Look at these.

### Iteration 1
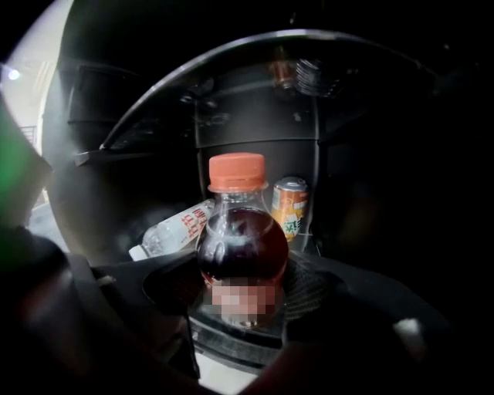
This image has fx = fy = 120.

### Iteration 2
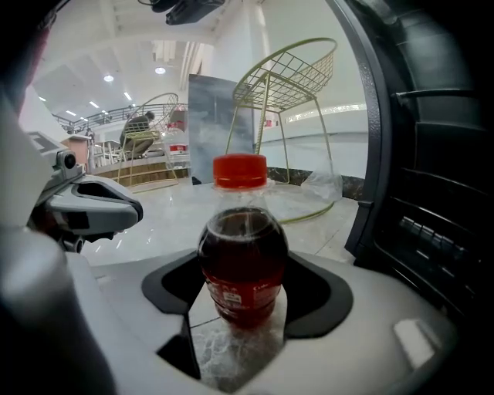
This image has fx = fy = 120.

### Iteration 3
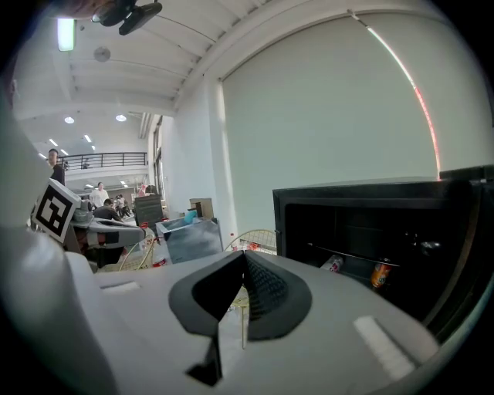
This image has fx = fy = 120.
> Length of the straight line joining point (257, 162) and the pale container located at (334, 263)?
around 35.7 in
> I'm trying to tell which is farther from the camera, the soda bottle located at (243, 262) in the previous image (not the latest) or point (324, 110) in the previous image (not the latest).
point (324, 110) in the previous image (not the latest)
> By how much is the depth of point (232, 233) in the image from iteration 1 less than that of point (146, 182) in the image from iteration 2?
37.4 in
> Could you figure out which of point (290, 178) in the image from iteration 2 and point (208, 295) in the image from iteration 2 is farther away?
point (290, 178) in the image from iteration 2
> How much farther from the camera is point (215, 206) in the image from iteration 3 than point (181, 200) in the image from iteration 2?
27.3 in
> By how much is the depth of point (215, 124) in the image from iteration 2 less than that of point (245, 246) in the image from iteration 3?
19.8 in
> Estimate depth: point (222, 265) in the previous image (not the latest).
around 2.5 in
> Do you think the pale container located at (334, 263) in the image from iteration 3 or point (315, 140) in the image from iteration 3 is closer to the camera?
the pale container located at (334, 263) in the image from iteration 3
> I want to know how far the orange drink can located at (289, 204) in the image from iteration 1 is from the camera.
around 7.7 in
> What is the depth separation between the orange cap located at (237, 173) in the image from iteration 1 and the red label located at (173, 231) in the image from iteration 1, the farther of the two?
around 5.1 in
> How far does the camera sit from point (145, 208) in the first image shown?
around 7.1 in
